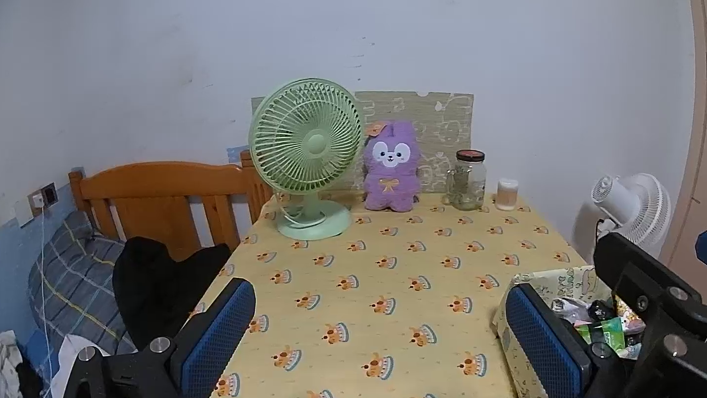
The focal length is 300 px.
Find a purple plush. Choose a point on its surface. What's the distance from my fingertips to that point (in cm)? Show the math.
Where the fingertips would meet: at (378, 273), depth ≈ 13.1 cm
Purple plush: at (393, 150), depth ≈ 73.2 cm
Forward = object depth − fingertip depth = 73.2 − 13.1 = 60.1 cm
Right of the fingertips ≈ 3.5 cm
Down from the fingertips ≈ -14.1 cm
Total distance = √(forward² + right² + down²) = √(60.1² + 3.5² + (-14.1)²) = 61.8 cm
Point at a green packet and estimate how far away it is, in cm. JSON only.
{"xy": [609, 331], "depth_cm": 24.7}
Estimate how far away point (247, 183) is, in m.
0.804
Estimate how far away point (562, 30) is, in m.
0.680
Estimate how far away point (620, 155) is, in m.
0.819
